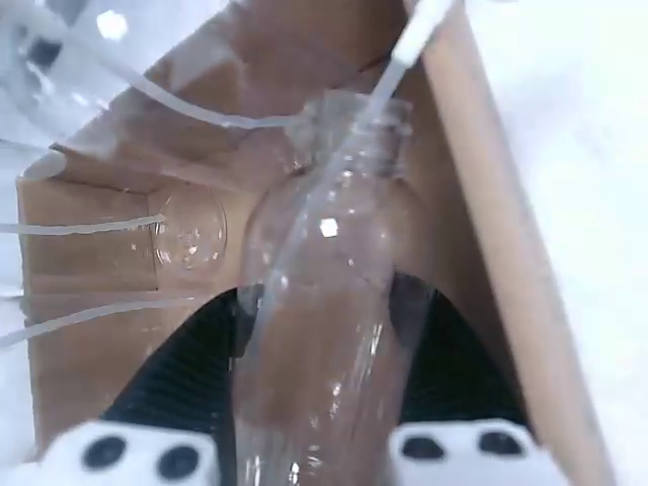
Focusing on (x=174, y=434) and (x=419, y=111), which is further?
(x=419, y=111)

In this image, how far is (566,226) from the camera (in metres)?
0.121

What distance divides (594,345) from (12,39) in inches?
14.09

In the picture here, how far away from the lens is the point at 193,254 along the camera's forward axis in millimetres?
196

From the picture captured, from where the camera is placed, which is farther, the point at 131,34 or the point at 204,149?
the point at 131,34

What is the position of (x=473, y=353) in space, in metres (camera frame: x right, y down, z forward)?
(0.032, 0.025, 0.105)

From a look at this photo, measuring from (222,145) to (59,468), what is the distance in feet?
0.458

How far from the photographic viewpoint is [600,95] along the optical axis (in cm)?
12.0

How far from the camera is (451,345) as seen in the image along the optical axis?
0.109 m

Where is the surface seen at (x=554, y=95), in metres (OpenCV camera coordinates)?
(0.061, -0.041, 0.126)

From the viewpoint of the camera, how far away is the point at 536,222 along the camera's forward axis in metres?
0.125

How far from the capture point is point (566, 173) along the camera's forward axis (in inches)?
4.83

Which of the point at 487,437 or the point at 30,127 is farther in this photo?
the point at 30,127

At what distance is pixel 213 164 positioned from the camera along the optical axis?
195 millimetres

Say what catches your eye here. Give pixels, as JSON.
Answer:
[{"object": "dip tube", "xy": [380, 85]}, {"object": "cardboard box", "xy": [491, 253]}, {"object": "bottle", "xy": [334, 232]}]

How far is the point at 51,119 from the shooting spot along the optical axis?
10.51 inches

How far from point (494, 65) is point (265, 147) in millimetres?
91
